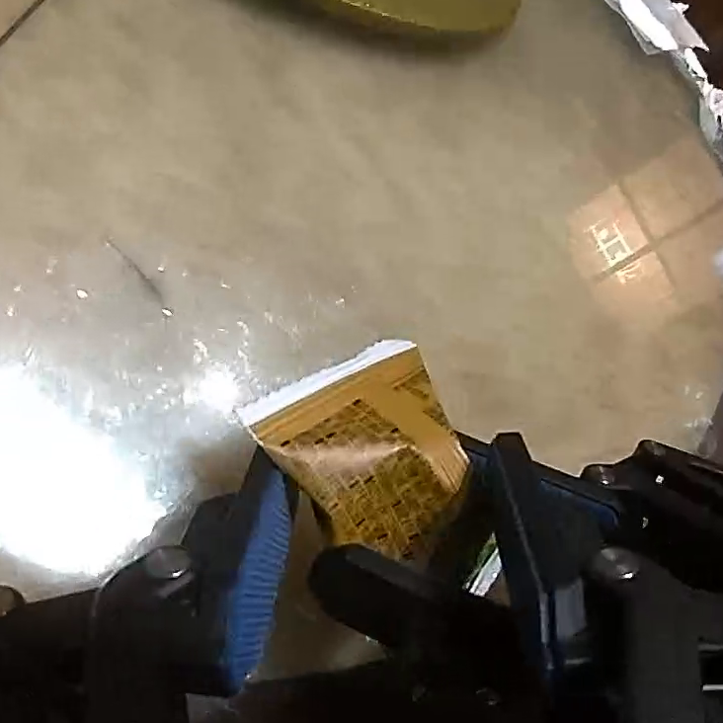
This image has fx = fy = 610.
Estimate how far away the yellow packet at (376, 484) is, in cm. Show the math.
Real size ≈ 4.1 cm
Endpoints: (323, 370), (410, 556)
Size in the image = √((410 − 323)² + (556 − 370)²) = 205 px
Depth = focal length × real size ÷ size in the image = 610 × 4.1 ÷ 205 = 12.2 cm
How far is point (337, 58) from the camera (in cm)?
24.2
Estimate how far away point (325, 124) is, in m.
0.221
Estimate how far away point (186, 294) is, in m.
0.164
